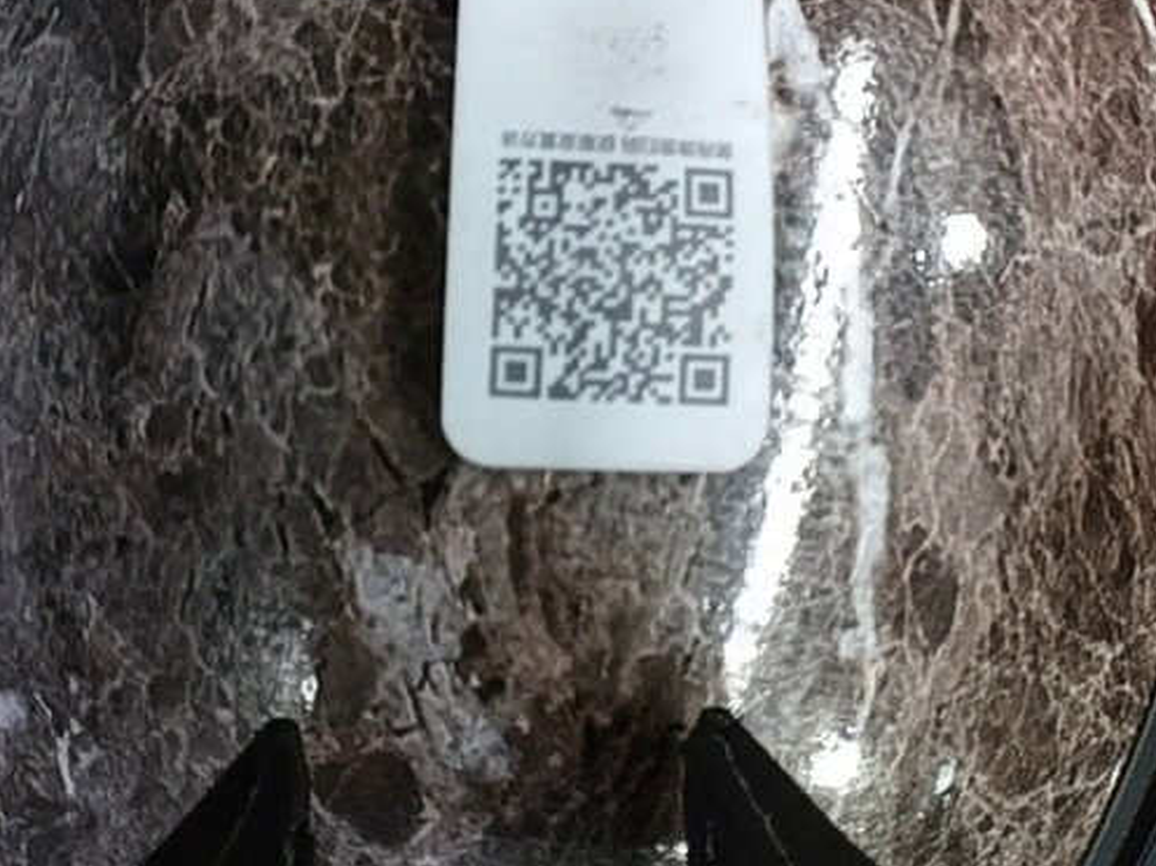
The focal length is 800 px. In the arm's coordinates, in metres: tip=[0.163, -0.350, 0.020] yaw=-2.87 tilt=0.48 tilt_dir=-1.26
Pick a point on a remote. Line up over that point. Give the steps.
Remote: at (607, 300)
Where the gripper would land: (501, 724)
Offset right in the image ≈ 0.012 m
Offset up in the image ≈ 0.056 m
Image right, in the arm's axes = (cos(yaw), sin(yaw)) = (cos(-2.87), sin(-2.87)) = (-0.963, -0.268)
Image up, in the arm's axes = (-sin(yaw), cos(yaw)) = (0.268, -0.963)
Move = offset right × image right + offset up × image up = 0.012 × (-0.963, -0.268) + 0.056 × (0.268, -0.963) = (0.003, -0.057) m
Goal = tip + move = (0.163, -0.350) + (0.003, -0.057) = (0.166, -0.407) m
Distance to move = √(0.003² + (-0.057)²) = 0.057 m
Lined up to begin with (within 0.02 m)? 0.057 ≥ 0.02, so no
